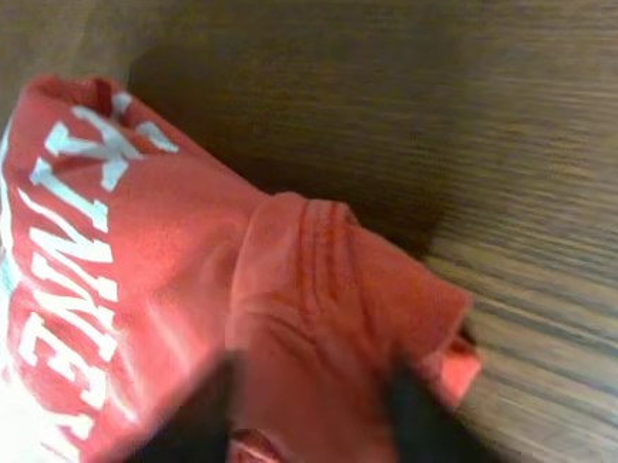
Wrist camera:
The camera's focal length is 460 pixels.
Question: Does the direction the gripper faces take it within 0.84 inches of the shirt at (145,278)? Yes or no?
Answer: no

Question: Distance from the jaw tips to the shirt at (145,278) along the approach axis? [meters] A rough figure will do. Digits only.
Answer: 0.04

